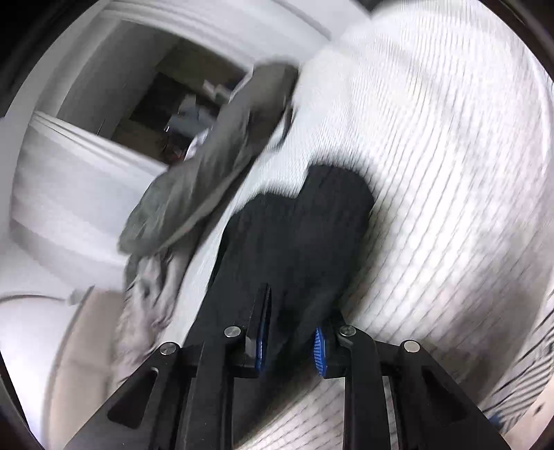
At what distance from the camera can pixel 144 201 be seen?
0.850 metres

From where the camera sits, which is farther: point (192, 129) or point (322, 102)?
point (192, 129)

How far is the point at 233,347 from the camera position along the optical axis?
75 millimetres

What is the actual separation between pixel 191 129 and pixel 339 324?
13.164 feet

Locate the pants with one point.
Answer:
(297, 235)

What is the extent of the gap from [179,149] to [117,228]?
2.107 meters

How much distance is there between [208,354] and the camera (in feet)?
0.221

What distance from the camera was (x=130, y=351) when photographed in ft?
2.556

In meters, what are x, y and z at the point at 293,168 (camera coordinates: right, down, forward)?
(0.018, -0.103, 0.315)

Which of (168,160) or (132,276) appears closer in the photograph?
(132,276)

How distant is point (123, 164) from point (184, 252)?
4.398 feet

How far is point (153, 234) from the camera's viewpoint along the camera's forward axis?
2.048ft

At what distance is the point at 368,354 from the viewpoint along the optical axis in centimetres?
6.6

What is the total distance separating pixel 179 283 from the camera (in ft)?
2.484

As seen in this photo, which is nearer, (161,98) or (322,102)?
(322,102)

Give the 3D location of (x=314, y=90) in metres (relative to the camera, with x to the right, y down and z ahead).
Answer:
(0.074, -0.334, 0.402)

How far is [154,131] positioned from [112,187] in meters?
2.446

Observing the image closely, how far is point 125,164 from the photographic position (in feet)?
4.550
